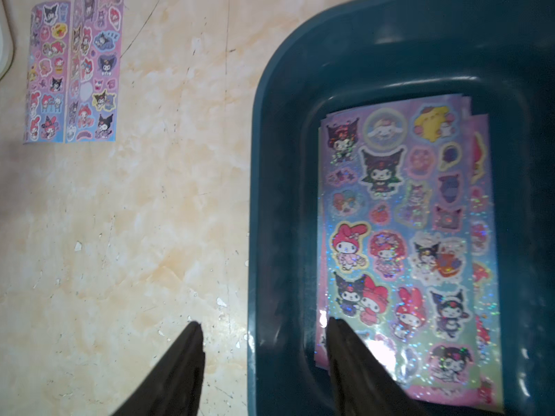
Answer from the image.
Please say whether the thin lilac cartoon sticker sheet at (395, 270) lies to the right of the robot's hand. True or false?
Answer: true
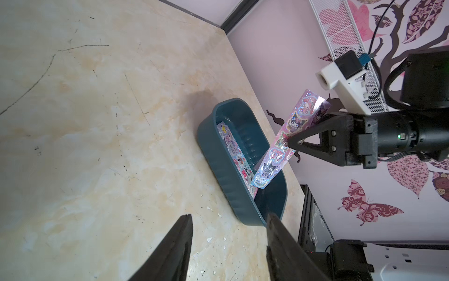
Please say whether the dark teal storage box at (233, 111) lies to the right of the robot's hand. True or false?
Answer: true
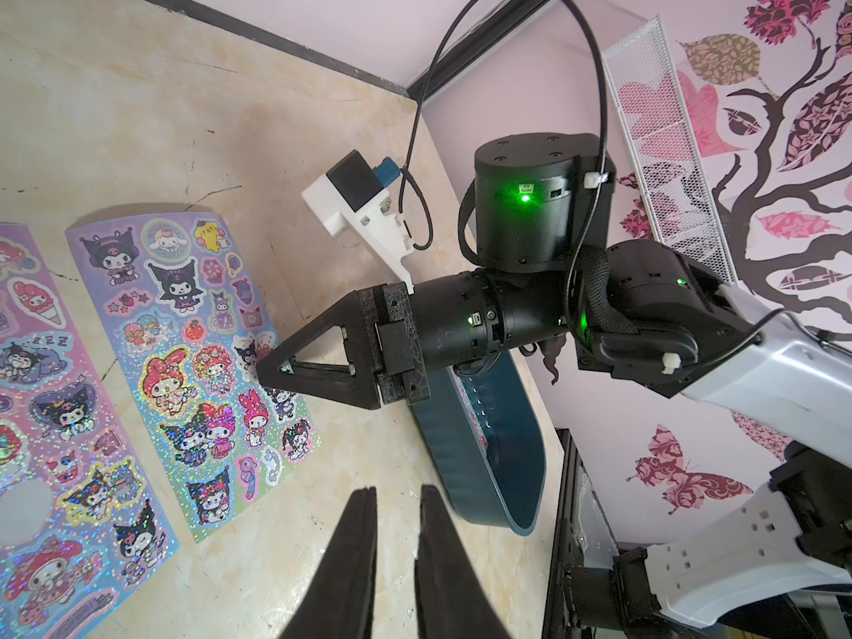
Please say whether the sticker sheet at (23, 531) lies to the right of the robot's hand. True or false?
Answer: false
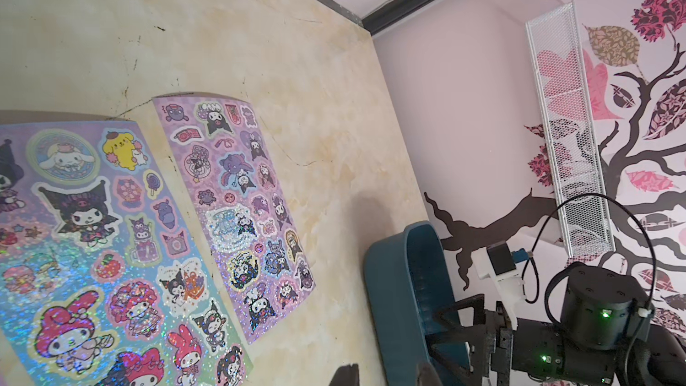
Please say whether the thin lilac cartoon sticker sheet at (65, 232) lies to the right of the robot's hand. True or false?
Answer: false
